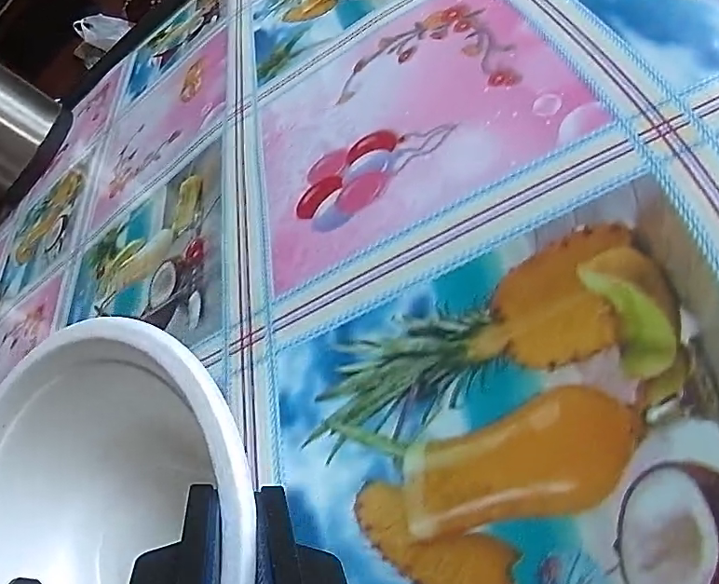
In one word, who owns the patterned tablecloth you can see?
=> Unknown
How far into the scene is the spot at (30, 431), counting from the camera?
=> 0.162 m.
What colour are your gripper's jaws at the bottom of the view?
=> They are black.
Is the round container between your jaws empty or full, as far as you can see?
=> It looks empty
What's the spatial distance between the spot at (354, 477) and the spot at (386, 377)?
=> 0.028 m.
